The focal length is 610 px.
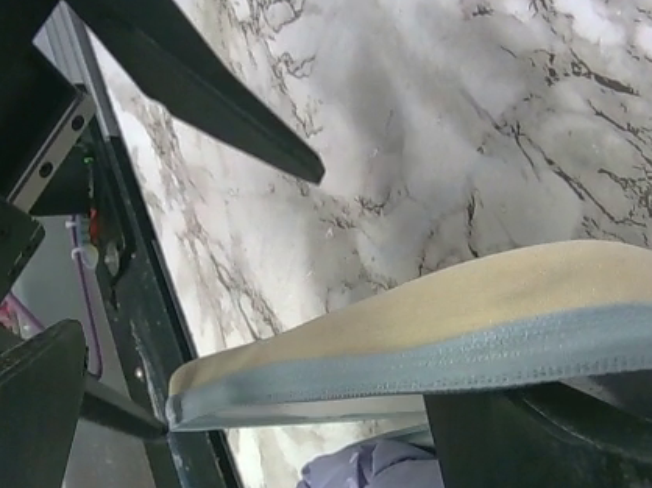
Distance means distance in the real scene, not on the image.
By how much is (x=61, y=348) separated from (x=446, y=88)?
0.152 metres

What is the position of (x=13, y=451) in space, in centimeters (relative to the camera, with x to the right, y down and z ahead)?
(-5.5, 3.7, 10.3)

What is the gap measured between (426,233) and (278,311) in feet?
0.376

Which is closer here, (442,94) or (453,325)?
(453,325)

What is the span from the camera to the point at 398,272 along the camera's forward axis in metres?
0.242

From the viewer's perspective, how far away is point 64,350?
0.129m

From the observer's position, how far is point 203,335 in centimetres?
39.6

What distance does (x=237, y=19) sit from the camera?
0.326 m

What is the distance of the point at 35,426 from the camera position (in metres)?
0.112

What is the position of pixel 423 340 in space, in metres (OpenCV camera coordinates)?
(0.016, 0.017, 0.106)

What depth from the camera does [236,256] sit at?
35.0 cm

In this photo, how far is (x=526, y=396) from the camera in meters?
0.093

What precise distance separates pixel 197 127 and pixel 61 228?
1.795 feet

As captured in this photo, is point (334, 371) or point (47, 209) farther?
point (47, 209)

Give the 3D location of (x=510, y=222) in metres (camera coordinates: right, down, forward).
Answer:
(0.058, -0.007, 0.199)

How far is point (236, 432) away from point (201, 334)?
68mm

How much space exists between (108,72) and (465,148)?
40.1cm

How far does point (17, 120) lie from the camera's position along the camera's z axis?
0.195m

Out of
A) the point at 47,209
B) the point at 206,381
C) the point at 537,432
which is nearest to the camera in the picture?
the point at 537,432

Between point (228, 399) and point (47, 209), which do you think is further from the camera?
point (47, 209)

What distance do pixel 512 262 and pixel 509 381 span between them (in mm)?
21

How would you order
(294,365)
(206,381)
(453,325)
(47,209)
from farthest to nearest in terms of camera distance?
(47,209), (206,381), (294,365), (453,325)

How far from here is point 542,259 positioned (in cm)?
10.3
